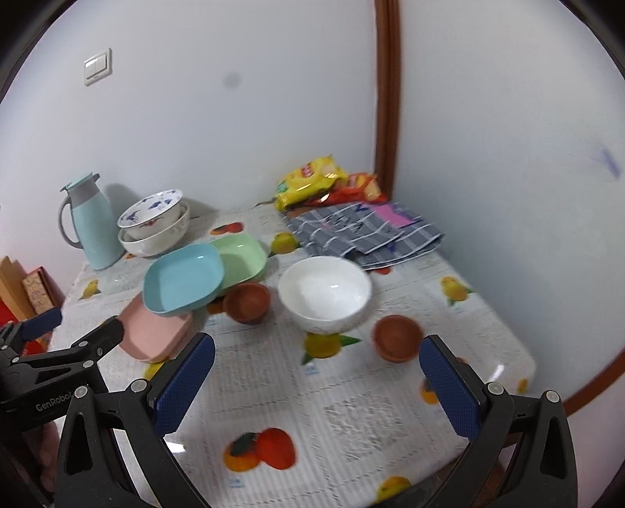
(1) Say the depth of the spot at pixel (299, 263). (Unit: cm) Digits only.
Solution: 35
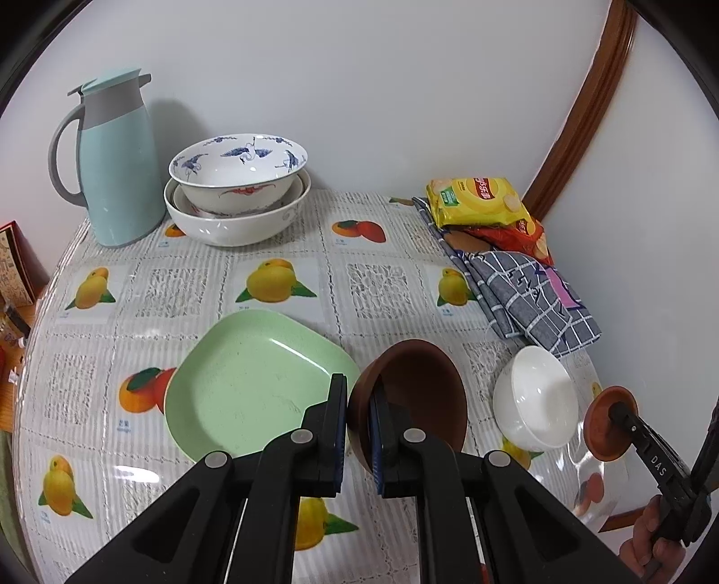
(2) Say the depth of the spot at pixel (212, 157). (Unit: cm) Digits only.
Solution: 32
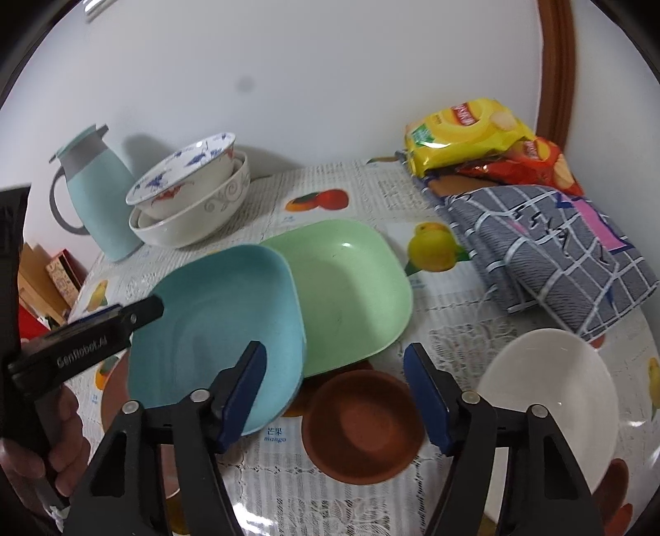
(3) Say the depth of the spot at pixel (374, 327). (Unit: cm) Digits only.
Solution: 20
